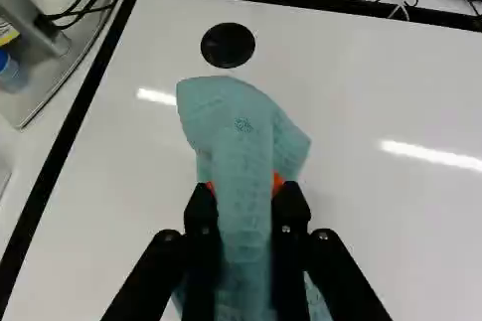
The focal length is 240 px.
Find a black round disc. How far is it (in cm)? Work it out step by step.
Position in the image: (229, 43)
Opposite edges: (201, 45), (254, 45)
Apparent size = 254 - 201 = 53 px
True size ≈ 8.8 cm
Depth = focal length · true size / apparent size = 240 · 8.8 / 53 = 39.8 cm
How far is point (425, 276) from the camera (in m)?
0.273
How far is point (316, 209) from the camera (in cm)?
30.3
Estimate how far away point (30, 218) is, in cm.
36.7
